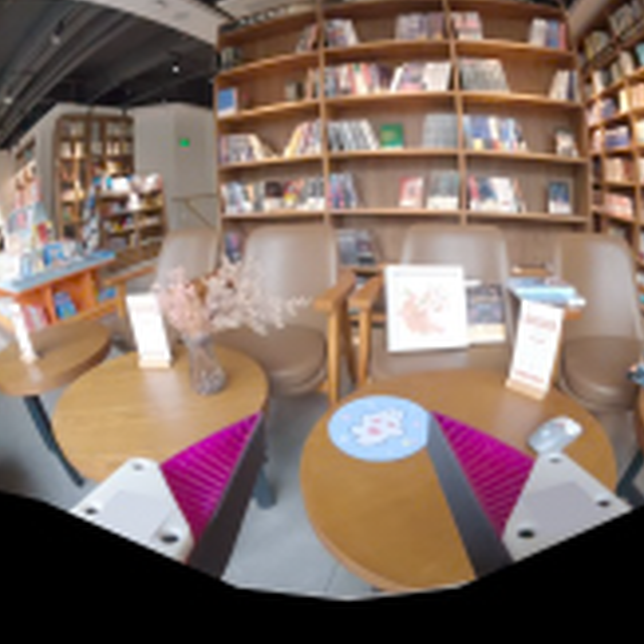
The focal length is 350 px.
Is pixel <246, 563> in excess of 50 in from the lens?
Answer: No
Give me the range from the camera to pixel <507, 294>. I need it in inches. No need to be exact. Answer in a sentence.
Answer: In this image, the depth of pixel <507, 294> is roughly 45 in.
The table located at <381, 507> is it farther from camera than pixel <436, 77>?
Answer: No
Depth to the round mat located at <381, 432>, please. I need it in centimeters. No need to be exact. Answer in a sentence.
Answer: From the lens, the round mat located at <381, 432> is about 63 cm away.
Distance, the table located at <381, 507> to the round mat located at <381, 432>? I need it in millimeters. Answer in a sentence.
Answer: In the real scene, the table located at <381, 507> and the round mat located at <381, 432> are separated by 183 mm, point to point.
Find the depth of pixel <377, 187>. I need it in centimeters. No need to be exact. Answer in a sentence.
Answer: The depth of pixel <377, 187> is 228 cm.
